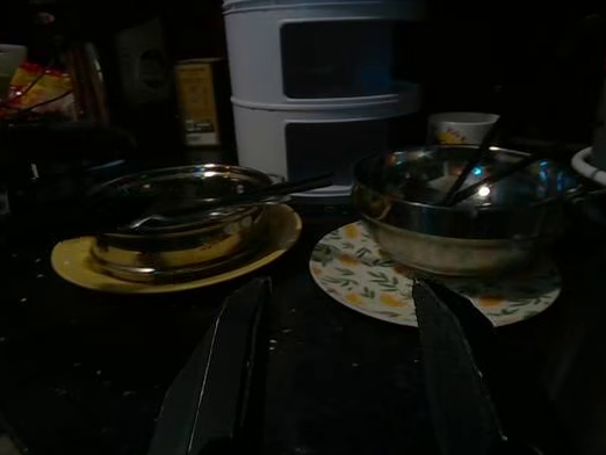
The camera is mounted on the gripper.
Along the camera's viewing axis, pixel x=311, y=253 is 41.4 cm out.
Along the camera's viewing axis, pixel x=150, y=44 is 76.5 cm out.
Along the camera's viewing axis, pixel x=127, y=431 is 23.8 cm out.
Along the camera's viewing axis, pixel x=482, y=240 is 30.5 cm out.
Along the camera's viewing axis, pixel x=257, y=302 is 9.4 cm out.
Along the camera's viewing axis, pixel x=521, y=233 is 30.1 cm out.
